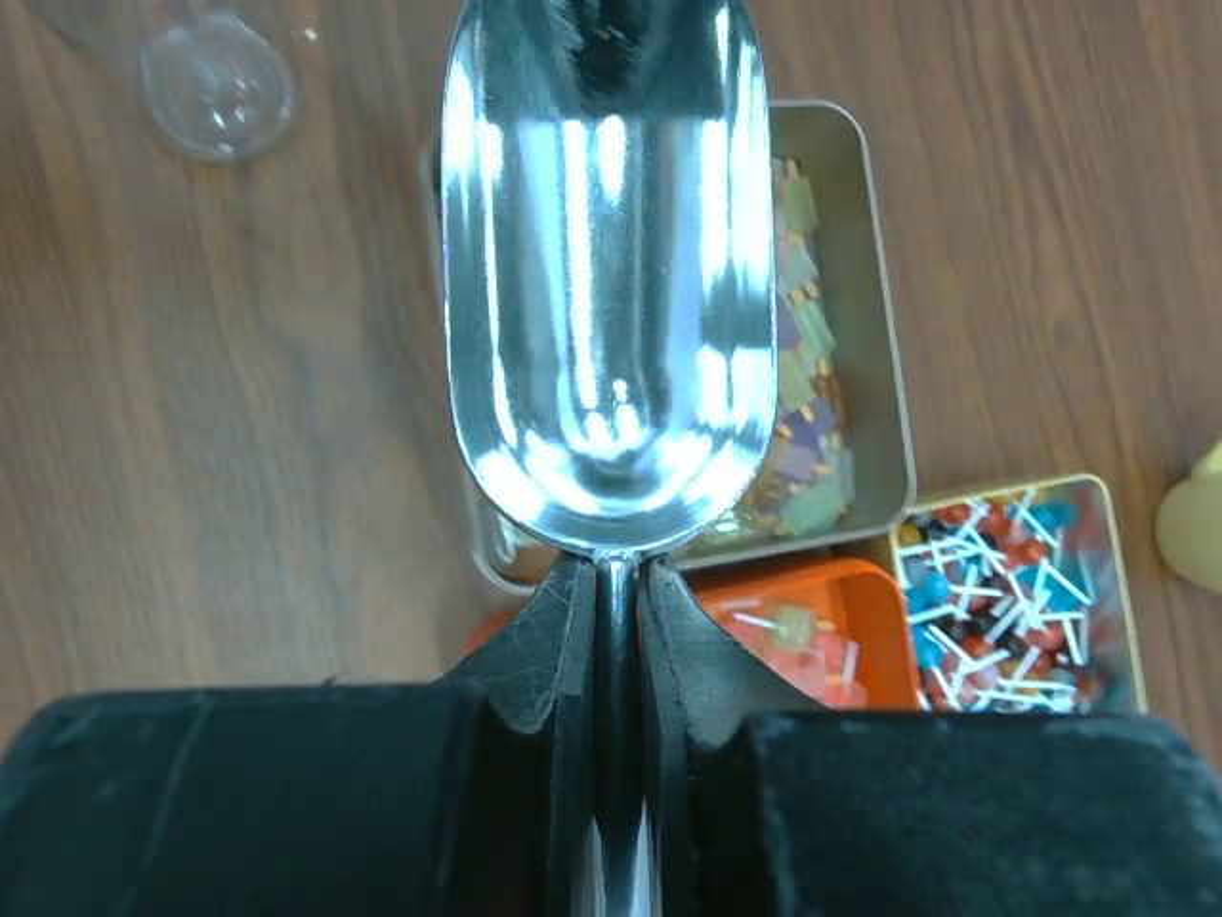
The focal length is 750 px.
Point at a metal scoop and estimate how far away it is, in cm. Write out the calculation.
Location: (608, 170)
Endpoints: (467, 458), (764, 451)
Span in the image = √((764 − 467)² + (458 − 451)²) = 297 px
Real span ≈ 5.0 cm
Depth = focal length × real span ÷ span in the image = 750 × 5.0 ÷ 297 = 12.6 cm
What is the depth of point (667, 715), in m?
0.070
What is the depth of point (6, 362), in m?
0.297
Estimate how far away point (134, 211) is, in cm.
30.8
